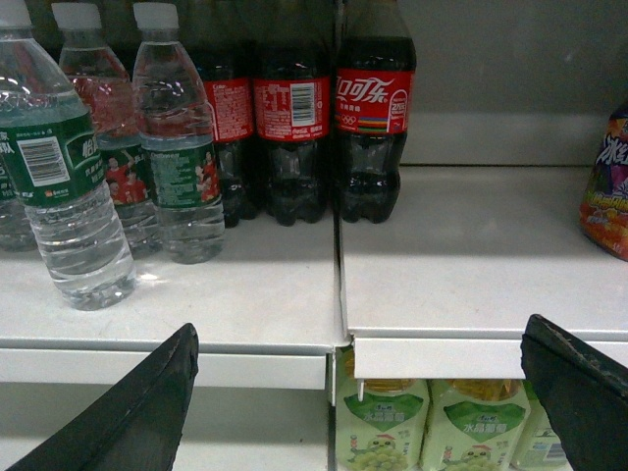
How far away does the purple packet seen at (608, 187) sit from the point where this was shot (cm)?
36.9 cm
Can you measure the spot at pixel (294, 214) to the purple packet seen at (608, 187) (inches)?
12.2 in
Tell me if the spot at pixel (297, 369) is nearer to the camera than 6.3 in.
no
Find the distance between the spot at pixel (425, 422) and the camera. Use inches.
16.1 in
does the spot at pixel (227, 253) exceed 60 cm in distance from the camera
no
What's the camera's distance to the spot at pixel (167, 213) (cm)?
35.6 cm
